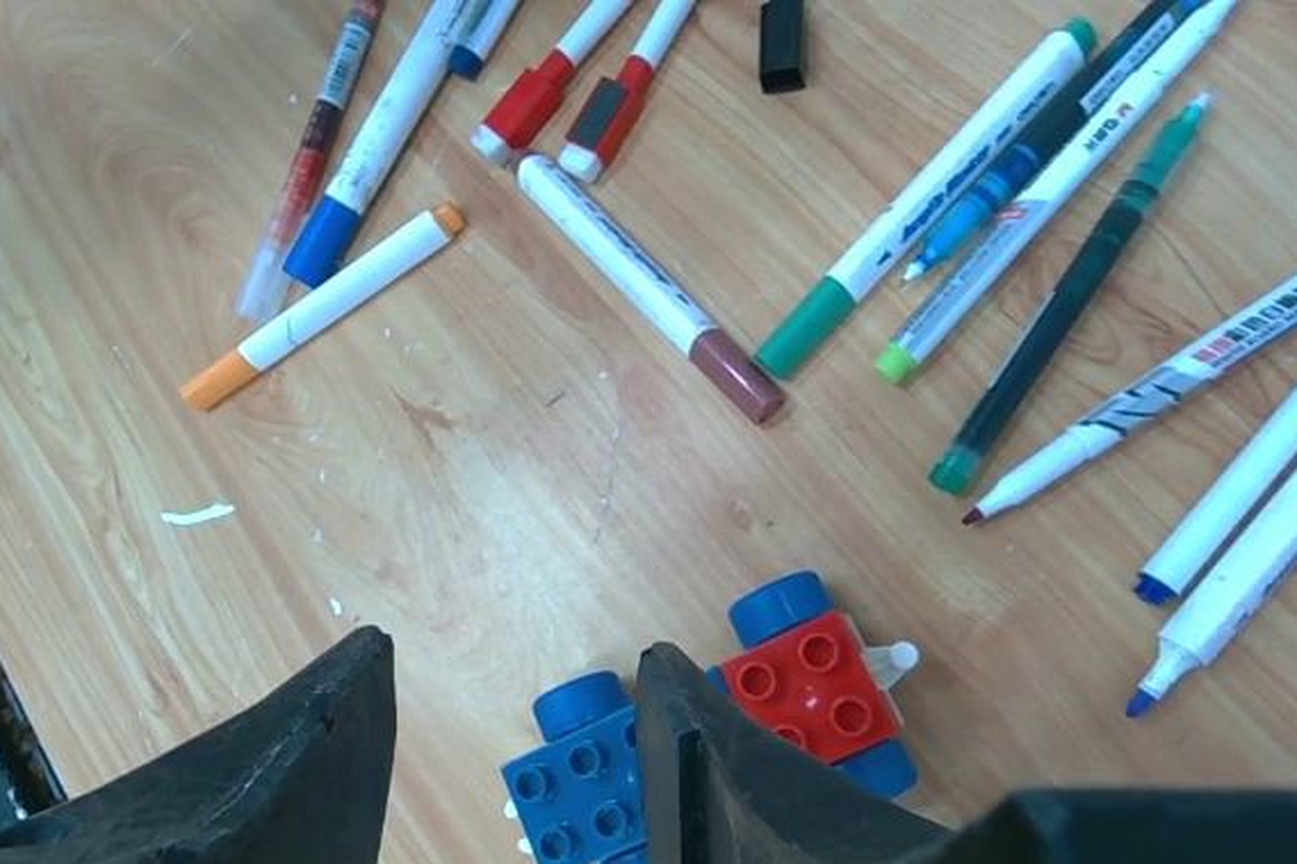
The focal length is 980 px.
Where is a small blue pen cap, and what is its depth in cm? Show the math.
Location: (329, 229)
Edges: (301, 281), (343, 206)
Size in the image = sqrt((343 - 301)^2 + (281 - 206)^2) = 86 px
Real size: about 3.0 cm
Depth = focal length * real size / size in the image = 980 * 3.0 / 86 = 34.2 cm
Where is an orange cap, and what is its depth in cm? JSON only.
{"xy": [208, 388], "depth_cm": 35.7}
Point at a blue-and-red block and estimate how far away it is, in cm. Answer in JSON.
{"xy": [805, 678], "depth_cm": 23.0}
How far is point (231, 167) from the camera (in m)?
0.376
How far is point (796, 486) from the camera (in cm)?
28.2
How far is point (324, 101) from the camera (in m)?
0.351
